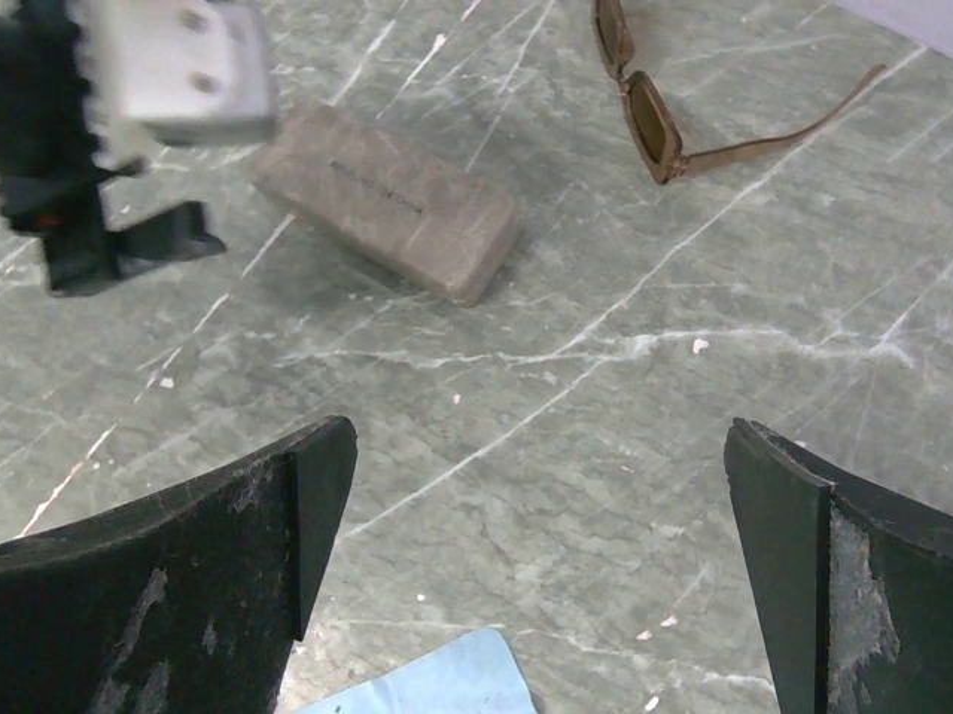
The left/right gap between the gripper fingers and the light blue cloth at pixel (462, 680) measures 0.046 m left.
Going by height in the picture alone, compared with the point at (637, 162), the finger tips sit lower.
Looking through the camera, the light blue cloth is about 0.328 m away.
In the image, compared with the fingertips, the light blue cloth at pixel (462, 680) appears lower.
